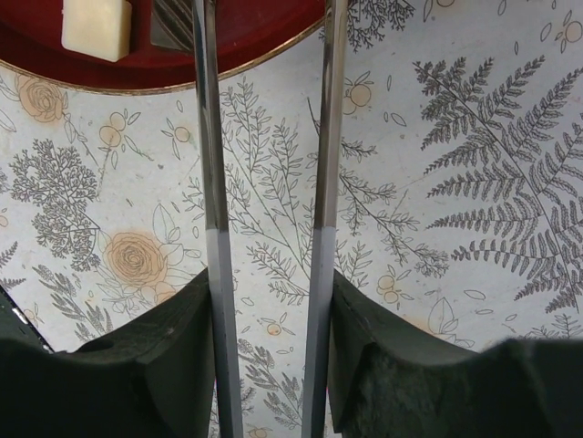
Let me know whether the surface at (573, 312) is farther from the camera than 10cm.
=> Yes
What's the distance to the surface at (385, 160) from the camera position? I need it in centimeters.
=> Around 20.1cm
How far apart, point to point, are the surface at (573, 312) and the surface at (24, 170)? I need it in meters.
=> Around 0.325m
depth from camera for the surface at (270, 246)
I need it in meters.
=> Around 0.228m
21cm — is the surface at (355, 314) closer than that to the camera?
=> Yes
